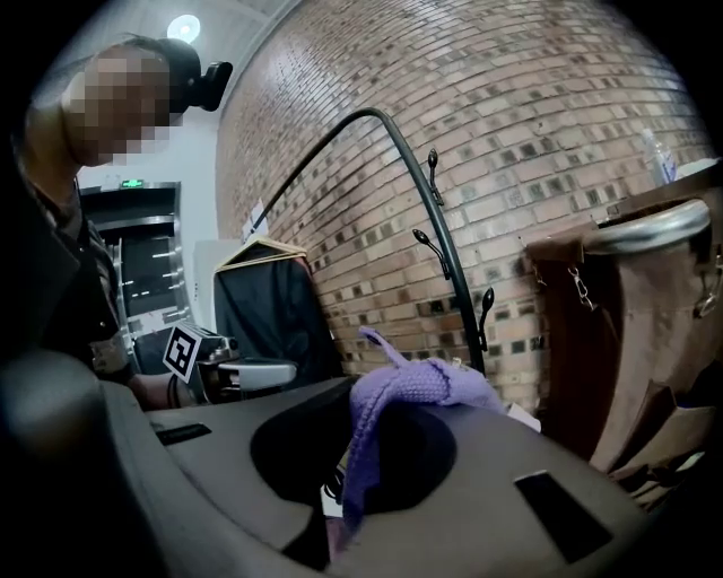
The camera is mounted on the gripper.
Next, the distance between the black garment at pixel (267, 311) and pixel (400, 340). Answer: My estimate is 60 cm.
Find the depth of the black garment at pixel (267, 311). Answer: Somewhere near 72 cm.
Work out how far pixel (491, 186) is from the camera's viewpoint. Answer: About 38 cm from the camera.
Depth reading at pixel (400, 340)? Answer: I'd estimate 65 cm.
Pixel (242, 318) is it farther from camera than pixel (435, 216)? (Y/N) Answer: Y
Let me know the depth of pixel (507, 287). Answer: Roughly 41 cm.
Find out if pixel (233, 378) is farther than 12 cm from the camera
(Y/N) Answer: Y
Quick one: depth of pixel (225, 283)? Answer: Its depth is about 67 cm.
